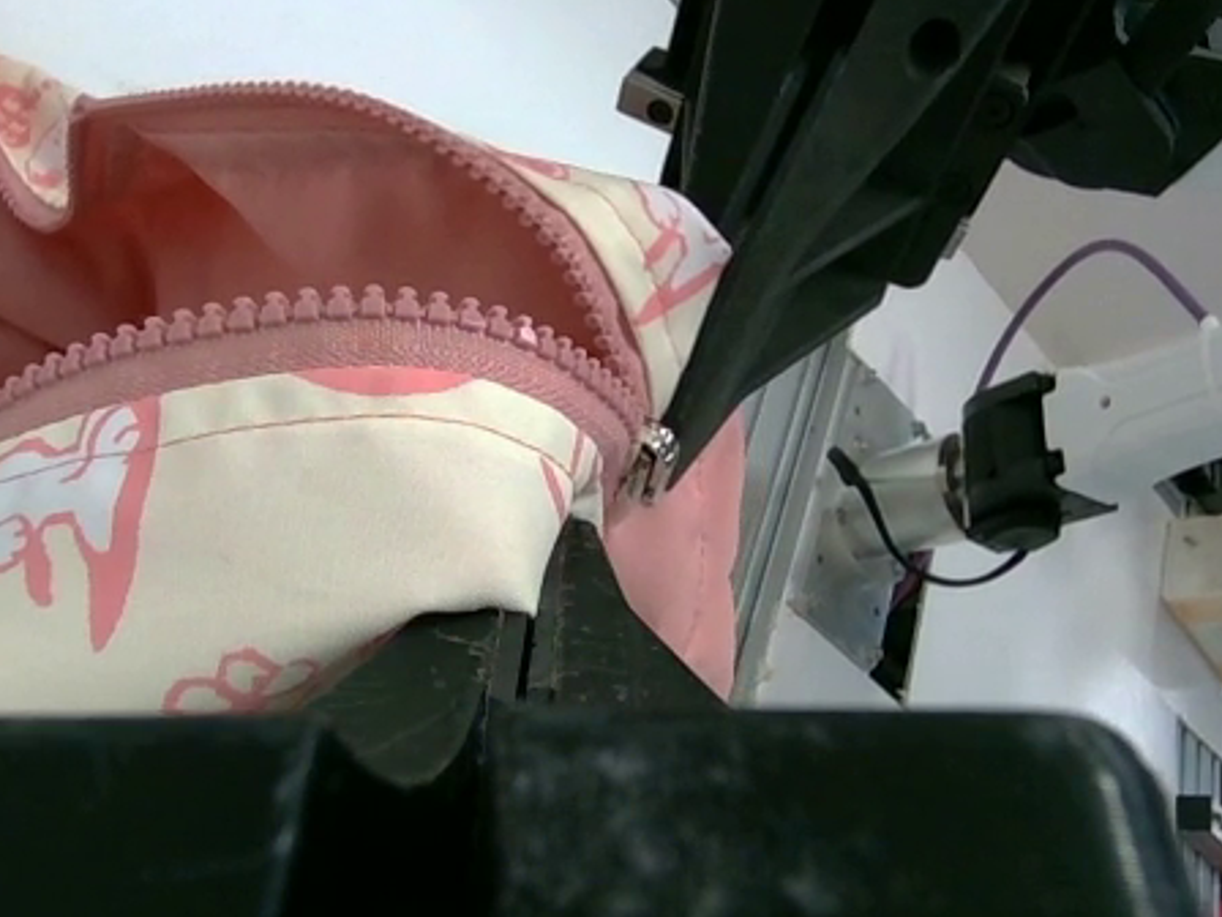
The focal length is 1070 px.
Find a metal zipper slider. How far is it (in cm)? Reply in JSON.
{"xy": [656, 446], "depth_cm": 16.4}
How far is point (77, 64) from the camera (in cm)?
42.8
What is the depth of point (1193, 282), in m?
0.82
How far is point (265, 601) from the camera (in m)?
0.10
